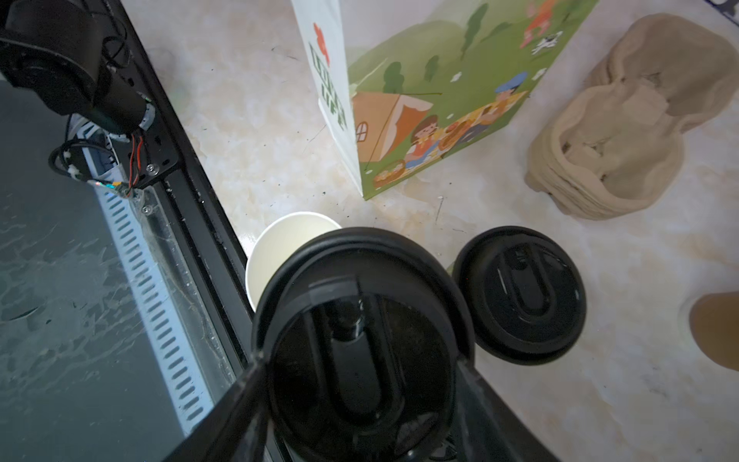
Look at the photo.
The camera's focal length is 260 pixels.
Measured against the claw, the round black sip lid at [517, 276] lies right.
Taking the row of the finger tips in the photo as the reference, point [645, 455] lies below it.
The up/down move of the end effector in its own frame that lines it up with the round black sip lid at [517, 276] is 2.2 centimetres down.
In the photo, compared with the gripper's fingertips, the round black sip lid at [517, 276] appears higher.
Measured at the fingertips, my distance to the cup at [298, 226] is 14.1 centimetres.
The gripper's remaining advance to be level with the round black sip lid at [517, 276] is 7.5 centimetres.
